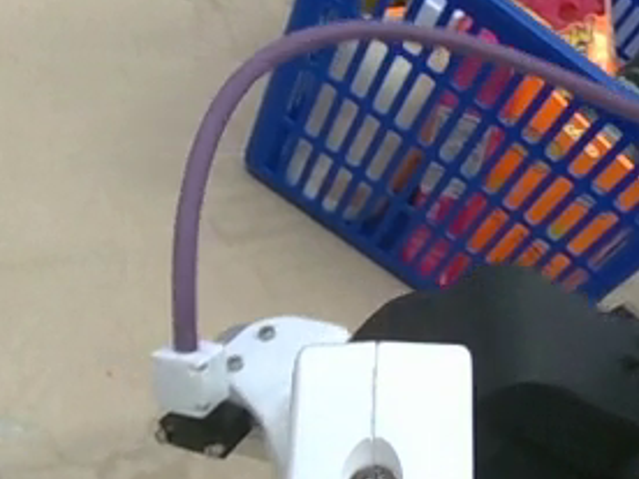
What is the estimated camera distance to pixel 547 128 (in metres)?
0.489

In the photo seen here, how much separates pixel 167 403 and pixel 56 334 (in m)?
0.187

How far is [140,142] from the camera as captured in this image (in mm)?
587

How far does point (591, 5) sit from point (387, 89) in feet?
0.960

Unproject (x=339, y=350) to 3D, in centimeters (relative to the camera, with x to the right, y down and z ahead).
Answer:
(0.2, 1.2, 9.7)

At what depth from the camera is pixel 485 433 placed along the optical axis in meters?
0.179

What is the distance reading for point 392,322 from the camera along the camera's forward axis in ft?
0.655

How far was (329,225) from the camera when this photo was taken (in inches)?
23.60

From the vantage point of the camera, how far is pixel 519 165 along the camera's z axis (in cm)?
50.8

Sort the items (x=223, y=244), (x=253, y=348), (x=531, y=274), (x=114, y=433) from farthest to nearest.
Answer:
(x=223, y=244) > (x=114, y=433) > (x=253, y=348) > (x=531, y=274)

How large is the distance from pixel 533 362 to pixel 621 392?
0.095 feet

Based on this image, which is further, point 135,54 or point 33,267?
point 135,54

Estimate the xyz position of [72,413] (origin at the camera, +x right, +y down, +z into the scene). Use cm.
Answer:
(-11.3, 8.1, 42.9)

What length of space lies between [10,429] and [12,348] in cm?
4.5

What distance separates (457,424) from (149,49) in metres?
0.601

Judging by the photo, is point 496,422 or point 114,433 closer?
point 496,422

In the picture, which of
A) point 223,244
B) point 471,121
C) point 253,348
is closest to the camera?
point 253,348

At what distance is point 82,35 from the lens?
25.02 inches

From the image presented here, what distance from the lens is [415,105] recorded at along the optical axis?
528 mm

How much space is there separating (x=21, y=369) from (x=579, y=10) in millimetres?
522

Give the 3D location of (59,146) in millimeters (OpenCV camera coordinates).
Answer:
(-146, -50, 552)

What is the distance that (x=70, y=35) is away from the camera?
630 millimetres

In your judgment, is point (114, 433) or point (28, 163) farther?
point (28, 163)
